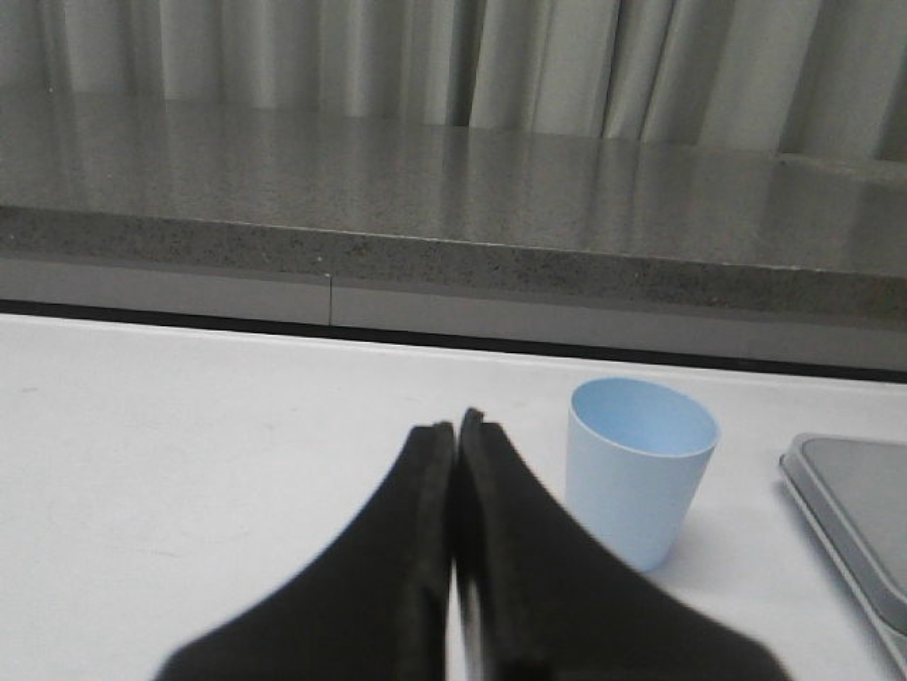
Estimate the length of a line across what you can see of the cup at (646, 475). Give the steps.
Physical size ≈ 6.5 cm
Edge pixels: (569, 442), (692, 495)
Size in the image = √((692 - 569)² + (495 - 442)²) = 134 px
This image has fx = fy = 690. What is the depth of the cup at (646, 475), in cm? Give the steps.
Depth = focal length · physical size / size in the image = 690 · 6.5 / 134 = 33.5 cm
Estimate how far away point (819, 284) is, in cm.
56.2
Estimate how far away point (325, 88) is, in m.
1.161
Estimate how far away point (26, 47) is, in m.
1.111
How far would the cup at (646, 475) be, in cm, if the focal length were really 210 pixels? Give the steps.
Depth = focal length · physical size / size in the image = 210 · 6.5 / 134 = 10.2 cm
